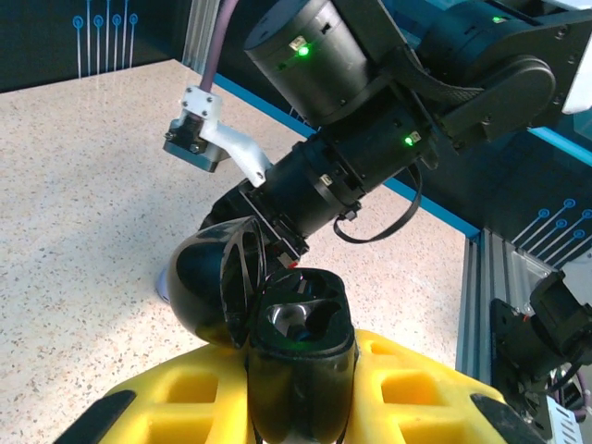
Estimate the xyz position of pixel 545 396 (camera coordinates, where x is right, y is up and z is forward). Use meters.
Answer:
(0.318, -0.223, 0.455)

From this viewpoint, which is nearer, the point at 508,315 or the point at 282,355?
the point at 282,355

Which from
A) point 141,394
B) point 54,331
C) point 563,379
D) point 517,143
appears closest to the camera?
point 141,394

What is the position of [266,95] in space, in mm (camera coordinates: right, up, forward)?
(-65, 281, 803)

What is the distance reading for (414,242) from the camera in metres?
0.607

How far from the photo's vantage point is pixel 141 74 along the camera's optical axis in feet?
2.205

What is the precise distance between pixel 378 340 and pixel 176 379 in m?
0.043

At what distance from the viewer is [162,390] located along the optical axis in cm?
6.4

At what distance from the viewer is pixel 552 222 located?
67.6 cm

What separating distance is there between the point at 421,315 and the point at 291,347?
1.531ft

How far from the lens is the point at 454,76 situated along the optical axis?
0.193 meters

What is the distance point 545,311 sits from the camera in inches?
16.56

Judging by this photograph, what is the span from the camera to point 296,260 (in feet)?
0.762

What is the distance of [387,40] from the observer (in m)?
0.187

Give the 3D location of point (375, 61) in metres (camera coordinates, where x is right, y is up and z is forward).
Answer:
(0.043, 0.086, 0.193)

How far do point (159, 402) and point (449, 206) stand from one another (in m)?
0.770

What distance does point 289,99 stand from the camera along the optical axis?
20.4cm

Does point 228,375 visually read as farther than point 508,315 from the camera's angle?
No

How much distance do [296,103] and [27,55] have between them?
510mm

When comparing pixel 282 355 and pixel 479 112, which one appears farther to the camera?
pixel 479 112

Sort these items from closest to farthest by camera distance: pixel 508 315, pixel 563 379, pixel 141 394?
pixel 141 394, pixel 563 379, pixel 508 315

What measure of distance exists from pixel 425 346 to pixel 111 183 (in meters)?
0.442

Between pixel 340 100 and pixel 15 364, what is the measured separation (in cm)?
31.2
